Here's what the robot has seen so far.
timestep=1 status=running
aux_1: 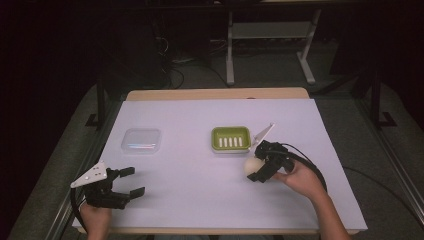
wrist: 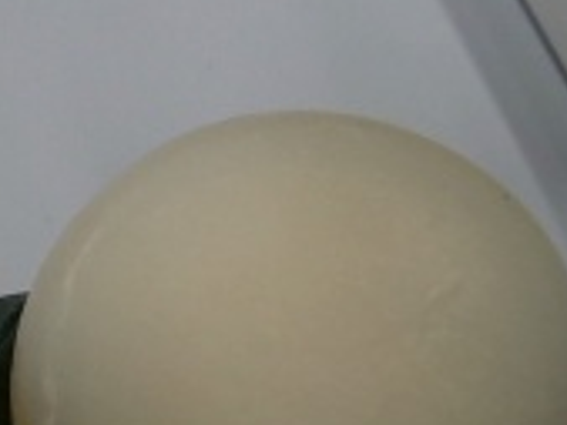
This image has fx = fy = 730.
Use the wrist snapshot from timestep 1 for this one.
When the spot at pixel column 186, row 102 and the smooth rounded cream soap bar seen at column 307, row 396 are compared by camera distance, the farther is the spot at pixel column 186, row 102.
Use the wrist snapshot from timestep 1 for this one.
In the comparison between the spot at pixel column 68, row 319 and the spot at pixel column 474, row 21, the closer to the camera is the spot at pixel column 68, row 319.
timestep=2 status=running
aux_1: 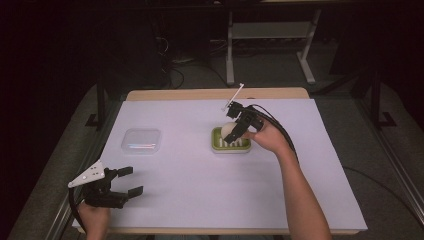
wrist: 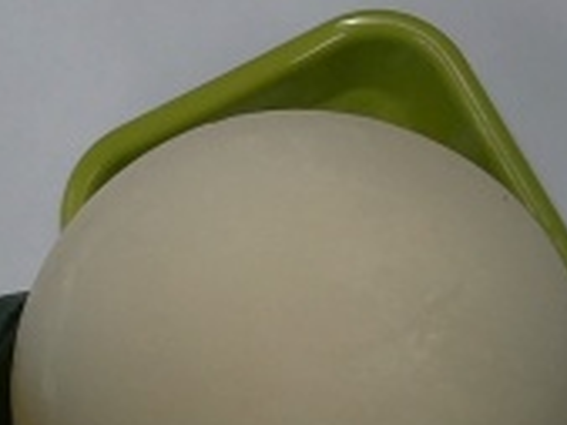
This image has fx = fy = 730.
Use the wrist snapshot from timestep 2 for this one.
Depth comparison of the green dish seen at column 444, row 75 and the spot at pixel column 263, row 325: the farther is the green dish seen at column 444, row 75.
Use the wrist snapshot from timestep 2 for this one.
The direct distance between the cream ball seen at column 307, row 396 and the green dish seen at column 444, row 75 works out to 102 mm.
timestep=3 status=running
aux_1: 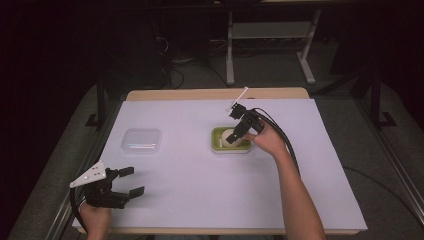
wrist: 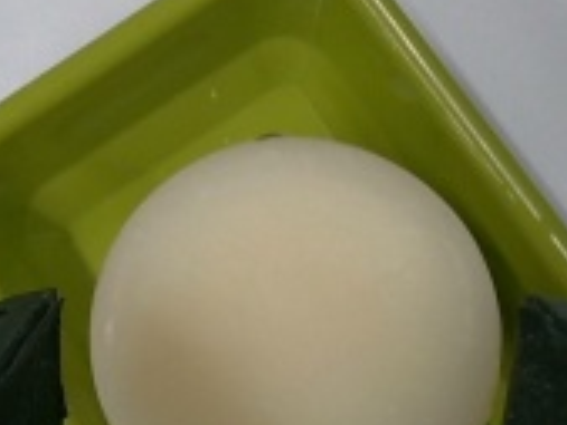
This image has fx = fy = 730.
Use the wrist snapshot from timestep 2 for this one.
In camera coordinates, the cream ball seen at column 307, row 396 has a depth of 72 mm.
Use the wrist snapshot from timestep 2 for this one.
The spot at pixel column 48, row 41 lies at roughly 197 mm from the camera.
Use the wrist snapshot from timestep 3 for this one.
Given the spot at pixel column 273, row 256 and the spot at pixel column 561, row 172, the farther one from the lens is the spot at pixel column 561, row 172.
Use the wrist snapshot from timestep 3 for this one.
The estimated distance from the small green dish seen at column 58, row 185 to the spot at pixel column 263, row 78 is 48 mm.
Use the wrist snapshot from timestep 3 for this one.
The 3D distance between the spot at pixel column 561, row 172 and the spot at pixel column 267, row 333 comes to 87 mm.
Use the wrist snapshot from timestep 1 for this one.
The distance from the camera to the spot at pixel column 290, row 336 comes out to 68 mm.
